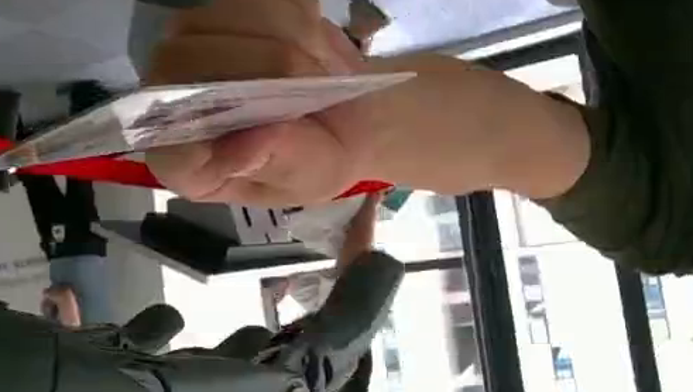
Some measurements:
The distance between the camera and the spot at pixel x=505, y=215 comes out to 3.0 m.
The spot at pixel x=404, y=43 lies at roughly 3.1 m from the camera.
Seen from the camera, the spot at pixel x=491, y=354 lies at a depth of 2.9 m.
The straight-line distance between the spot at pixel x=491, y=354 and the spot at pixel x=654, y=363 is 0.6 m.
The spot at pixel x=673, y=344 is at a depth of 2.7 m.
